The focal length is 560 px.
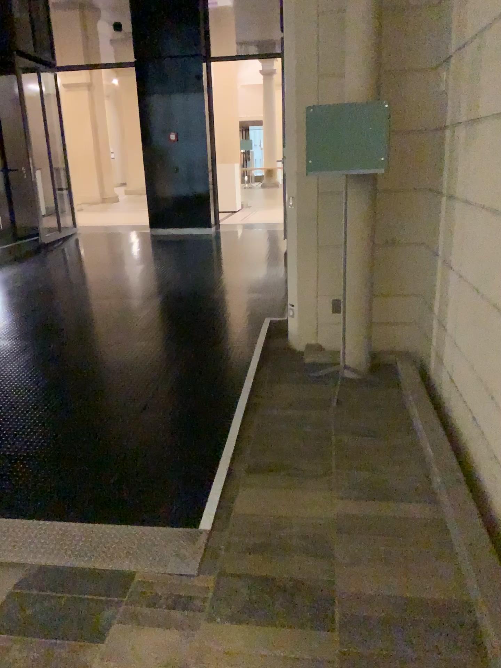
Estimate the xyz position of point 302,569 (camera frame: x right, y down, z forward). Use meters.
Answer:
(0.20, 0.92, 2.15)

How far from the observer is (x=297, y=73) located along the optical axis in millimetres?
4004

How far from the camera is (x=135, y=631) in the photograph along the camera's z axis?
1886mm

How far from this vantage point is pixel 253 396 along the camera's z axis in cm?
370

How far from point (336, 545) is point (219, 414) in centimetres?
125

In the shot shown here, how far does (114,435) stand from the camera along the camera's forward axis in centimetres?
312

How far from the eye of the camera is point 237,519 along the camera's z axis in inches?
96.7

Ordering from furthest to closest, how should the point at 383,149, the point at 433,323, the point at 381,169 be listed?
the point at 381,169 > the point at 433,323 > the point at 383,149

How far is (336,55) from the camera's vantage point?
147 inches

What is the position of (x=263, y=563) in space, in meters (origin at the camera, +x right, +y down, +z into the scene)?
(0.05, 0.91, 2.18)

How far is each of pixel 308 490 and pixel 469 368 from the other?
3.47 ft

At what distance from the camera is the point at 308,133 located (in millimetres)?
3490

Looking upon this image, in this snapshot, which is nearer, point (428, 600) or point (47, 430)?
point (428, 600)

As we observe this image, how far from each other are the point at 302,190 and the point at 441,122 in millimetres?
1054

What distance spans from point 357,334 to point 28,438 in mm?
2213

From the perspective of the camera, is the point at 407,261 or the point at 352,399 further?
the point at 407,261

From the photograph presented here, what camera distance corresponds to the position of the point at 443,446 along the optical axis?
299 centimetres

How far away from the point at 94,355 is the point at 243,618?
106 inches

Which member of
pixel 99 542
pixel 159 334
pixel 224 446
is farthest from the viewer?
pixel 159 334

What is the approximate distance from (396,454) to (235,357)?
1543 mm

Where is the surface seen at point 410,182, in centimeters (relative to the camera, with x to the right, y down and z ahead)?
(116, -110, 409)

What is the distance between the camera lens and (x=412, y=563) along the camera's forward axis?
215 cm
